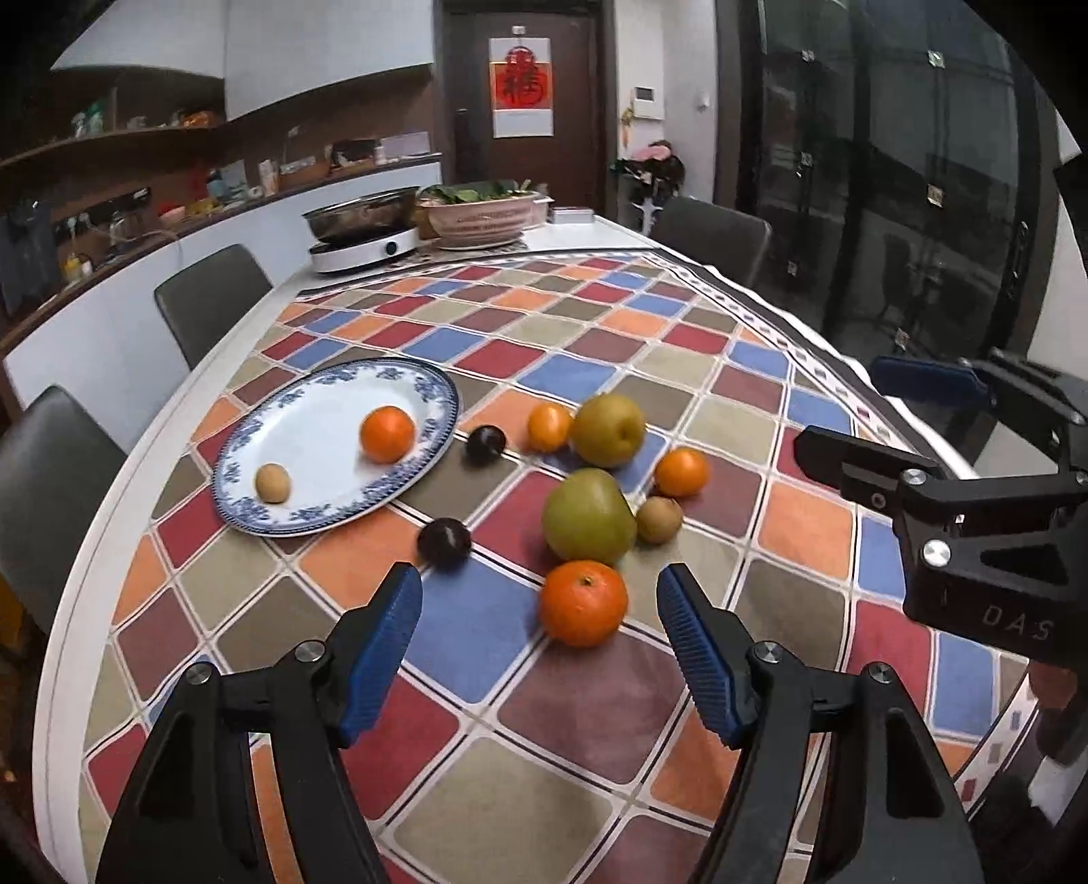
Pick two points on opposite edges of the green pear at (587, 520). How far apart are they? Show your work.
Physical size ≈ 4.3 cm
Endpoints: (546, 542), (625, 500)
Size in the image = √((625 - 546)² + (542 - 500)²) = 89 px
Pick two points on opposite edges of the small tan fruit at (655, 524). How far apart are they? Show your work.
Physical size ≈ 2.7 cm
Endpoints: (647, 542), (669, 498)
Size in the image = √((669 - 647)² + (542 - 498)²) = 49 px
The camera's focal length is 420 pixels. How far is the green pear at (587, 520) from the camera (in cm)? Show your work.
Depth = focal length · physical size / size in the image = 420 · 4.3 / 89 = 20.3 cm
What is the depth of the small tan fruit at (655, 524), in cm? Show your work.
Depth = focal length · physical size / size in the image = 420 · 2.7 / 49 = 23.1 cm
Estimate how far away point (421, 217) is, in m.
0.783
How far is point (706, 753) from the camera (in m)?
0.138
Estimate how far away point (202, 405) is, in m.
0.376
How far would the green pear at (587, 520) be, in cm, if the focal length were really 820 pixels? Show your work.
Depth = focal length · physical size / size in the image = 820 · 4.3 / 89 = 39.6 cm
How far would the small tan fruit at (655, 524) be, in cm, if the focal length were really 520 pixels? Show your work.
Depth = focal length · physical size / size in the image = 520 · 2.7 / 49 = 28.7 cm
